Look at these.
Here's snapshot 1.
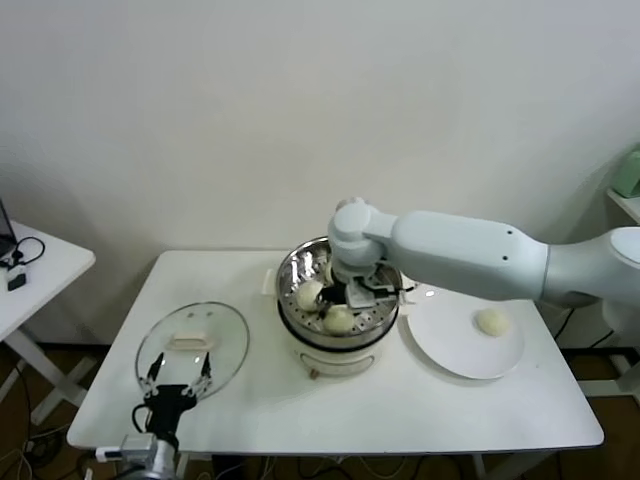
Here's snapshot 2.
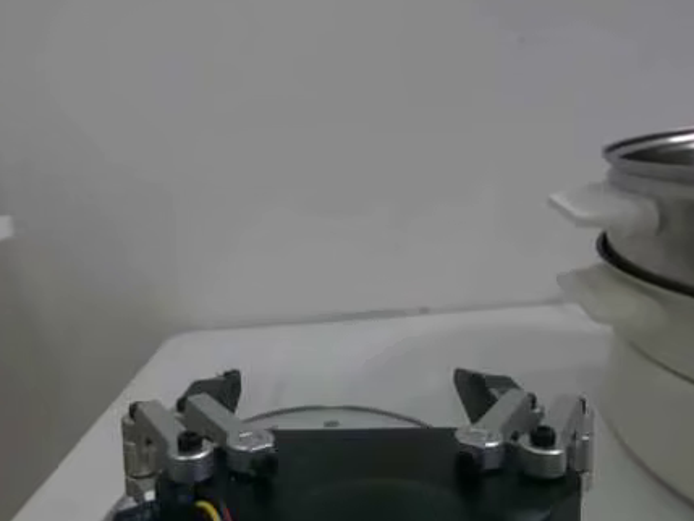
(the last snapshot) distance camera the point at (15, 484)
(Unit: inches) 31.9 inches
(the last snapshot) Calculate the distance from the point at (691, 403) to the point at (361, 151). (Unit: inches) 16.9 inches
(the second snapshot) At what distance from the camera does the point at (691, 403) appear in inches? 12.7 inches
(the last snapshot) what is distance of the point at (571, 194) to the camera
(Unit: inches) 14.6 inches
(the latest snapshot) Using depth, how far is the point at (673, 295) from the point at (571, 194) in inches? 3.7 inches
